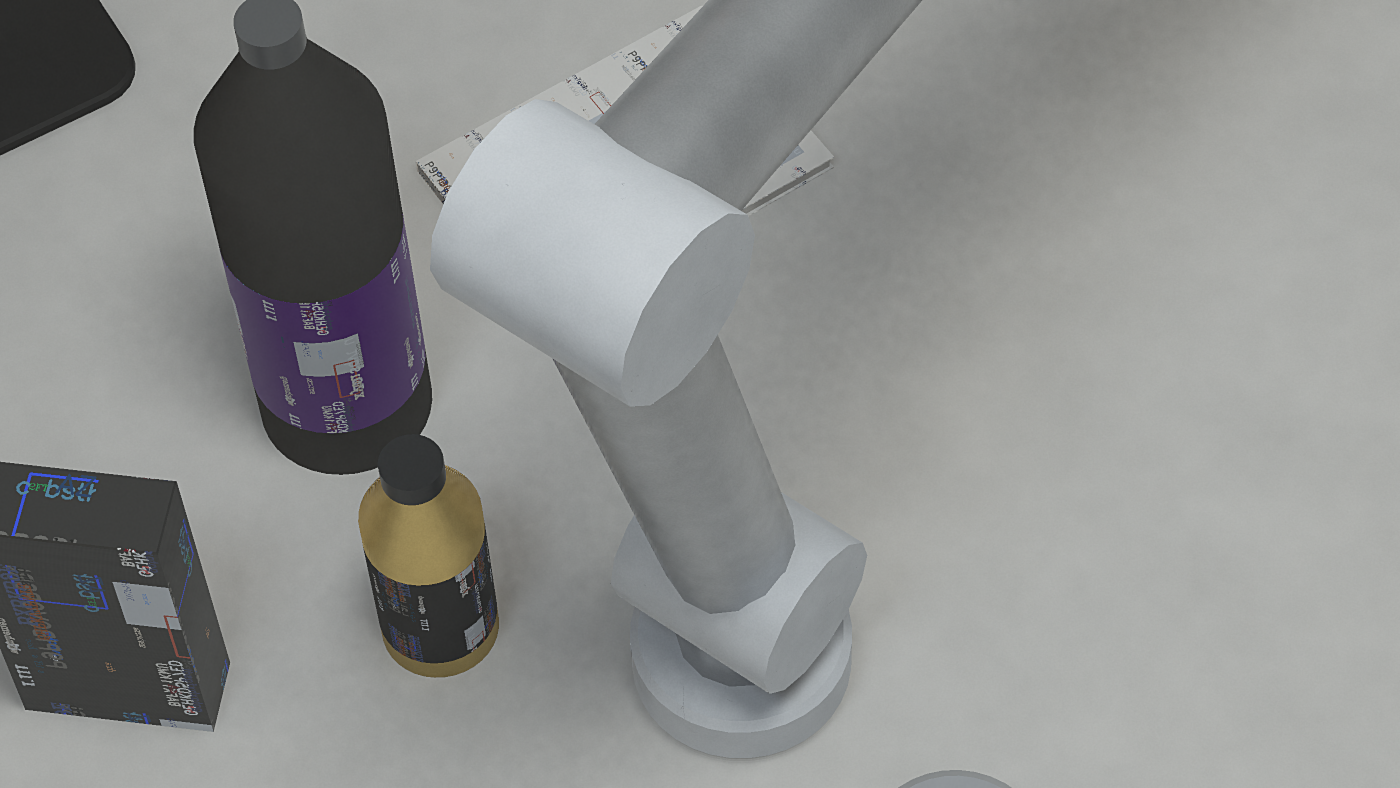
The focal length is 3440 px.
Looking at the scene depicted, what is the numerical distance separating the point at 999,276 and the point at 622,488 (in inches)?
15.92

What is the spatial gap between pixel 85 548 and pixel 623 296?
1.328ft

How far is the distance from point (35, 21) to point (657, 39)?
0.341 meters

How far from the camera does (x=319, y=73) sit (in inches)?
59.90

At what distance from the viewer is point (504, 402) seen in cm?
175.7

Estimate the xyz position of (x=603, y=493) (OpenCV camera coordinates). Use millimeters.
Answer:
(-48, 50, 1727)

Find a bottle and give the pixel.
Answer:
[313,244]

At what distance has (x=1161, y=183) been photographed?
182.1cm

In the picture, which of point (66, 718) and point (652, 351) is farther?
point (66, 718)

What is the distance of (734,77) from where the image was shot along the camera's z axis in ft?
4.202

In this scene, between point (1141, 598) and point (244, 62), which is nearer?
point (244, 62)

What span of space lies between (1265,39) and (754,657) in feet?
1.720

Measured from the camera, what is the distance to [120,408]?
1.760m

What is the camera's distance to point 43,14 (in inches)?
74.27

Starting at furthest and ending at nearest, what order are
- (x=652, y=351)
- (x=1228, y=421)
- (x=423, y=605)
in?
(x=1228, y=421)
(x=423, y=605)
(x=652, y=351)

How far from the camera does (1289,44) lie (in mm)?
1868

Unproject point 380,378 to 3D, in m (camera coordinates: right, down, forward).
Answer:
(-0.156, -0.008, 1.677)

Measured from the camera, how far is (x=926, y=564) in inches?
66.95
